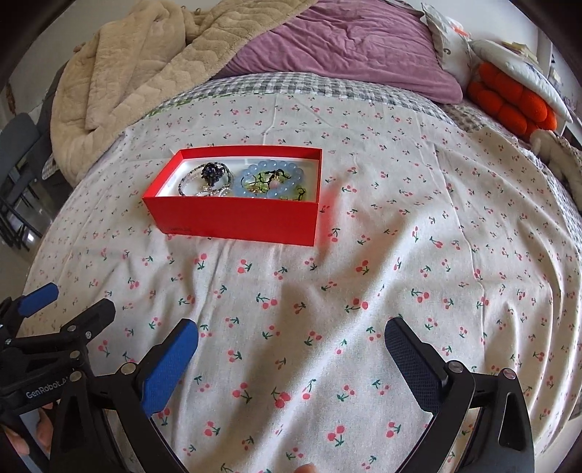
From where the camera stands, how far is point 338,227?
224 mm

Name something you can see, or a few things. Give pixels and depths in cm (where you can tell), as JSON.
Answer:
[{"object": "blue bead bracelet", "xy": [271, 178]}, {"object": "red box", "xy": [236, 215], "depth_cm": 19.5}, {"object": "cherry-print bedsheet", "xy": [400, 255], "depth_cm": 19.6}]

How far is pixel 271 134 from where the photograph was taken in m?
0.315

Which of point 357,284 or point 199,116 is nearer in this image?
point 357,284

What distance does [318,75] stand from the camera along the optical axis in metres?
0.468

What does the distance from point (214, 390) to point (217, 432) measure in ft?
0.116

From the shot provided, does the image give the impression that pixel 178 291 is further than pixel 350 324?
Yes

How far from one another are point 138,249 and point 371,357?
0.861 feet

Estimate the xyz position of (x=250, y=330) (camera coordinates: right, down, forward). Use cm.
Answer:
(-3.4, 6.2, 17.6)

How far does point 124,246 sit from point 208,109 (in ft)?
1.071

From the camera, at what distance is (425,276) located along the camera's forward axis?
0.193m

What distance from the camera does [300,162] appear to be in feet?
0.753

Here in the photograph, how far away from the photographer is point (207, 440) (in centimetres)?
12.1

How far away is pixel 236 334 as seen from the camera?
0.174m

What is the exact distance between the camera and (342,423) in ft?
0.420

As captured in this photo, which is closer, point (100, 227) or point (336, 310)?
point (336, 310)

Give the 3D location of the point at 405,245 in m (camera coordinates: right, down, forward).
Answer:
(0.110, -0.010, 0.199)

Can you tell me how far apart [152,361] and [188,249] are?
0.548 feet
